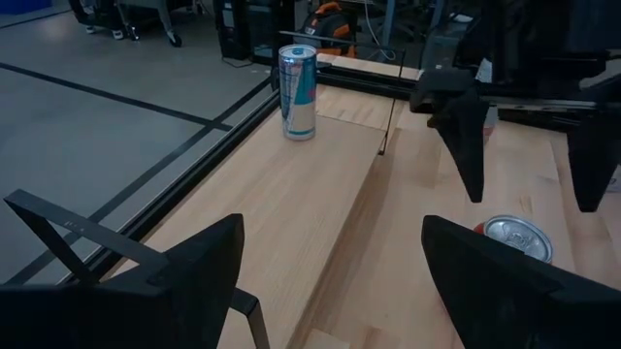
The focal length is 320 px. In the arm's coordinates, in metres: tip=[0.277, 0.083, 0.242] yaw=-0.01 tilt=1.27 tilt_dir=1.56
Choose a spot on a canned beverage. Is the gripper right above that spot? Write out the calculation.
Canned beverage: pixel (296, 54)
Spot straight below the gripper: below the picture
Offset right in the picture ≈ -0.033 m
Offset up in the picture ≈ 0.372 m
Picture right, in the arm's axes = (cos(yaw), sin(yaw)) = (cos(-0.01), sin(-0.01)) = (1.000, -0.010)
Picture up, in the arm's axes = (-sin(yaw), cos(yaw)) = (0.010, 1.000)
Move = offset right * picture right + offset up * picture up = -0.033 * (1.000, -0.010) + 0.372 * (0.010, 1.000) = (-0.029, 0.372) m
Goal = tip + move = (0.277, 0.083) + (-0.029, 0.372) = (0.248, 0.455) m
Length of the move = sqrt((-0.029)^2 + 0.372^2) = 0.373 m
Lined up (within 0.02 m)? 0.373 >= 0.02, so no
